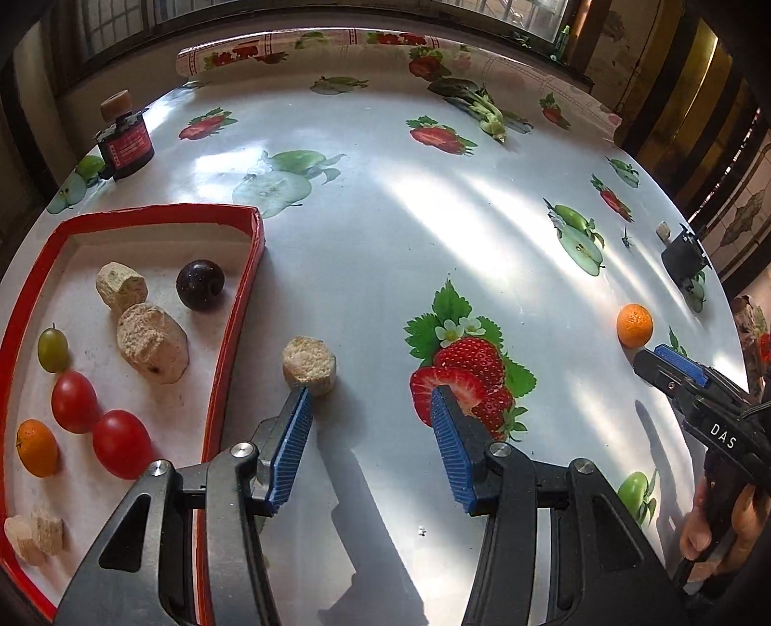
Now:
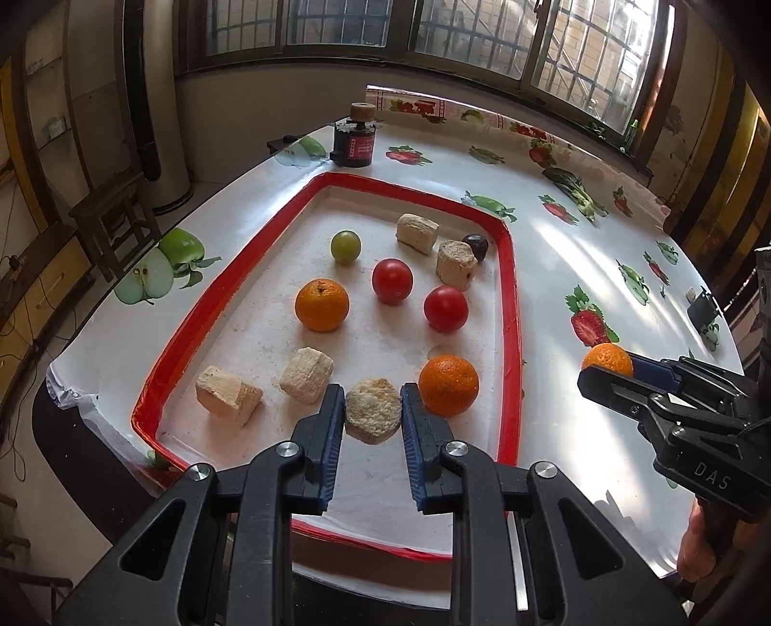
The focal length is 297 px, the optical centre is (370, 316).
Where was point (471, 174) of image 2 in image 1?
[296, 118]
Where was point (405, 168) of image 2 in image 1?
[191, 148]
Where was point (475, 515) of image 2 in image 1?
on the gripper
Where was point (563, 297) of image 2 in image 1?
[404, 326]
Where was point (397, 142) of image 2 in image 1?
[211, 106]
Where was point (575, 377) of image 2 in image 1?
[394, 519]
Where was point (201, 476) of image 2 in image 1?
on the gripper
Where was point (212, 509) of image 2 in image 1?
on the gripper
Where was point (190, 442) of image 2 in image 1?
out of view
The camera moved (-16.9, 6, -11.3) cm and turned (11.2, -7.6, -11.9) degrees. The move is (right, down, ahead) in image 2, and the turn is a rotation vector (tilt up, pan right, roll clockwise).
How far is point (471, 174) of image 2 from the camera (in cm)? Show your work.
Match in image 1: (296, 118)
Lens distortion: too large to triangulate
Depth ~ 41.9 cm
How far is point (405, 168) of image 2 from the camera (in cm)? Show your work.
Match in image 1: (191, 148)
Lens distortion: too large to triangulate
Depth ~ 39.5 cm
